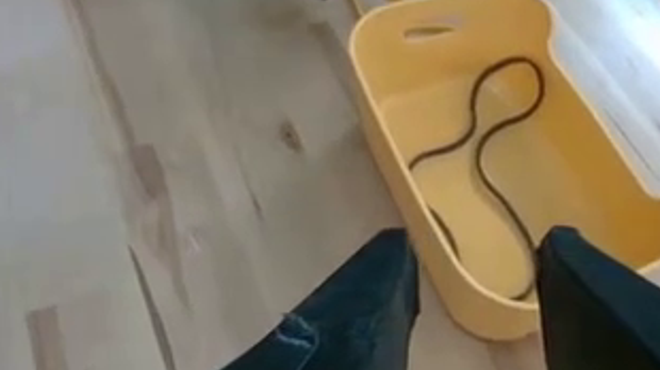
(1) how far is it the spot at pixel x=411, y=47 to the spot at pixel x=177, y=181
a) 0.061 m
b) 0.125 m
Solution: b)
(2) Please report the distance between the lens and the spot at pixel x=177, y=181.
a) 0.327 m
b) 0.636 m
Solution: a)
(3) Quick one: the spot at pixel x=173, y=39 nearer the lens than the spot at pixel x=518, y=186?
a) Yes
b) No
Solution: b)
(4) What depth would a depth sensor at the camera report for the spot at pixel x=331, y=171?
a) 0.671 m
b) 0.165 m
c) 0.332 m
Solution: c)
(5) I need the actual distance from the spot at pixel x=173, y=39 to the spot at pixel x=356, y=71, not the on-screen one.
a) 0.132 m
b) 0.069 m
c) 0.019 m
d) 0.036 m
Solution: a)
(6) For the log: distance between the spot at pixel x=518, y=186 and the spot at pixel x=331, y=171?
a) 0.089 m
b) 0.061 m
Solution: a)
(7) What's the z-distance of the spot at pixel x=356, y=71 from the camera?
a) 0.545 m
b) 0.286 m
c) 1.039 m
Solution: b)
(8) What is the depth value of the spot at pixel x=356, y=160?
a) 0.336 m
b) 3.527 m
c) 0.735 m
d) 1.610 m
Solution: a)
